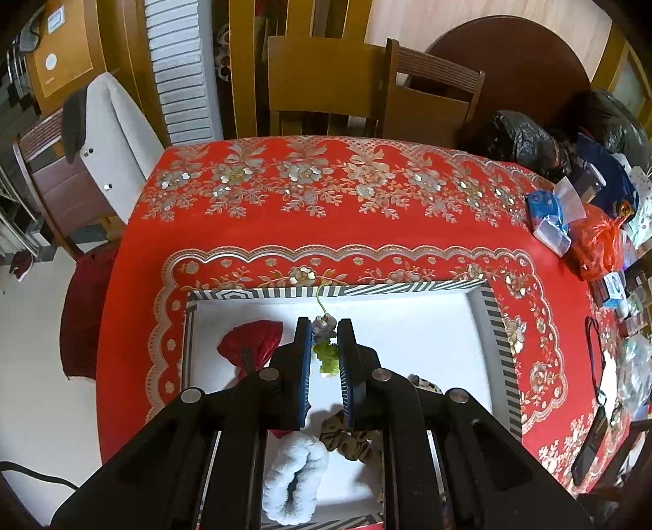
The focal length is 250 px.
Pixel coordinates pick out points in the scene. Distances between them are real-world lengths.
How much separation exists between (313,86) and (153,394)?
2.762ft

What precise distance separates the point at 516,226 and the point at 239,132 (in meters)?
0.914

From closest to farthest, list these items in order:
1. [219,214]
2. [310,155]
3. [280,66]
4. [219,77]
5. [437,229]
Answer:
1. [219,214]
2. [437,229]
3. [310,155]
4. [280,66]
5. [219,77]

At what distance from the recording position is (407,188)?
373 millimetres

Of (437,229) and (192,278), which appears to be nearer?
(192,278)

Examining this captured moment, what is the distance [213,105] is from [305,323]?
997 mm

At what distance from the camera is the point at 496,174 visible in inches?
18.22

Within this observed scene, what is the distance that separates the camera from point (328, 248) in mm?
296

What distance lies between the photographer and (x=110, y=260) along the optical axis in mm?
573

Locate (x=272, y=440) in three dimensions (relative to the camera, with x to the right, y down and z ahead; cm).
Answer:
(-4.7, 15.5, 18.3)

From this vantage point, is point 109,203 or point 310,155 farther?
point 109,203

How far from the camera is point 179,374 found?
0.661 ft

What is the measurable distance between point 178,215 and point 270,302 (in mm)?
187

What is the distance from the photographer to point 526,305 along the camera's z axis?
29.2 centimetres

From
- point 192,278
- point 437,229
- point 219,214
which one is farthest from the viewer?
point 437,229

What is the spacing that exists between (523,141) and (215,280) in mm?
903

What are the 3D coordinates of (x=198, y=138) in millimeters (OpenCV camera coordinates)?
(-488, -489, 798)

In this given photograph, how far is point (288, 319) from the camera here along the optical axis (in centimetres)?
24.0

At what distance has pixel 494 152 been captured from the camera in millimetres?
641

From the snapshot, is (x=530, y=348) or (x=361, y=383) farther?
(x=530, y=348)

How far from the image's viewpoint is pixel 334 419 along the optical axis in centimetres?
18.7

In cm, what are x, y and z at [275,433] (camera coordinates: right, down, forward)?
(-4.3, 14.5, 18.1)

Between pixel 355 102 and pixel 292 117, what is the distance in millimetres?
227
